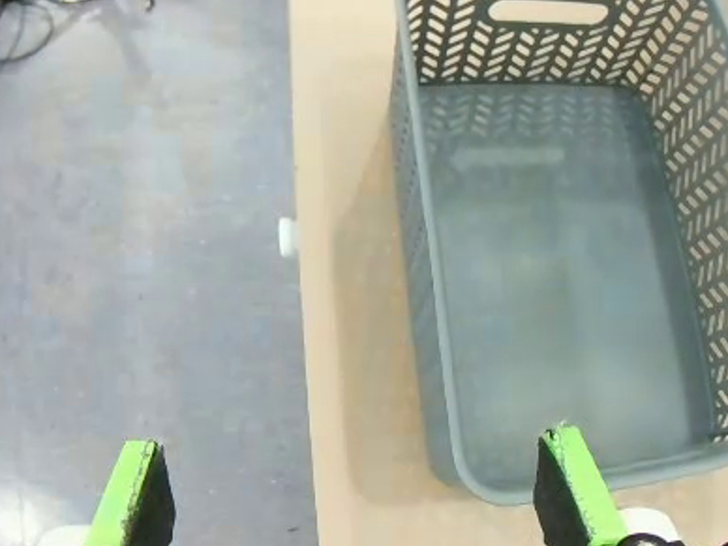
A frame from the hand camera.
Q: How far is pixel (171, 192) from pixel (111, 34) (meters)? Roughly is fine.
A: 0.48m
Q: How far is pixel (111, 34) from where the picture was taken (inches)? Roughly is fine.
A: 59in
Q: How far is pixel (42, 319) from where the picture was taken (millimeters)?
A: 1273mm
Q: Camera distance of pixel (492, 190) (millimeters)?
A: 459mm
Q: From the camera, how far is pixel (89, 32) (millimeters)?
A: 1511mm
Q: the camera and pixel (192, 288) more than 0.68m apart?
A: yes
